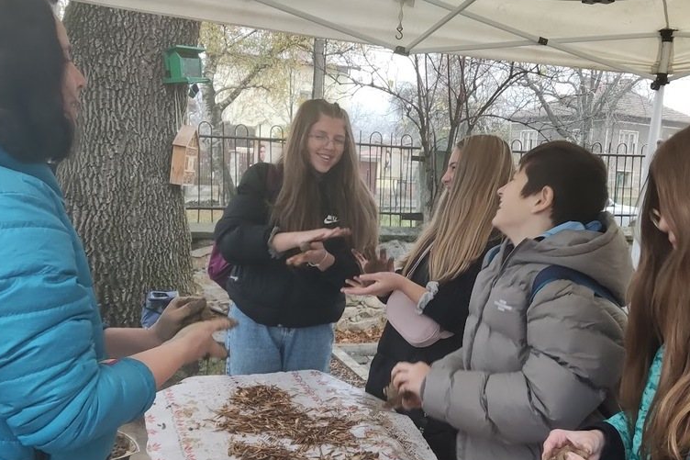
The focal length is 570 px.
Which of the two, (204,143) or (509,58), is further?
(204,143)

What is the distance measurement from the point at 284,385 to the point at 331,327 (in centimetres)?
54

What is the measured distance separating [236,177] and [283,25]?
15.3 feet

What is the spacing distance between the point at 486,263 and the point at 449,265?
0.22 metres

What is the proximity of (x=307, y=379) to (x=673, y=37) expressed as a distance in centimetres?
261

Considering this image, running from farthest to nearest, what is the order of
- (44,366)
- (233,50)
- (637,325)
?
(233,50)
(637,325)
(44,366)

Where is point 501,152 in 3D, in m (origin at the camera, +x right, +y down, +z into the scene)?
(0.57, -0.28, 2.08)

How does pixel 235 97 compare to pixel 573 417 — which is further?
pixel 235 97

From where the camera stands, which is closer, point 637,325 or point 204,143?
point 637,325

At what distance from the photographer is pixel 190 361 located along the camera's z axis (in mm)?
1204

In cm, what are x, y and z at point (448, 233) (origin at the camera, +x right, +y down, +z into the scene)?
(37, 1, 202)

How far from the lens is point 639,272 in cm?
122

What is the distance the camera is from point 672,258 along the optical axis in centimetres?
109

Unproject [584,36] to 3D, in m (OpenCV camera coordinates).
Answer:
(1.27, -1.03, 3.00)

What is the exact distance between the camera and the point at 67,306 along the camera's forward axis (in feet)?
2.94

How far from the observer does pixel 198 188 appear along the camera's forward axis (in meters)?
6.63

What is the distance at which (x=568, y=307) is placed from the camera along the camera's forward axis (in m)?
1.35

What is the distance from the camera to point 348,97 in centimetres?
1108

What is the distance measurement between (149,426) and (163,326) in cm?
39

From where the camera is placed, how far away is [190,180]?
4154 millimetres

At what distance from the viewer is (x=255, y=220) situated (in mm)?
2454

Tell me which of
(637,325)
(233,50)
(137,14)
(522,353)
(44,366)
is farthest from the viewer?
(233,50)

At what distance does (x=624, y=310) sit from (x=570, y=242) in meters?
0.28
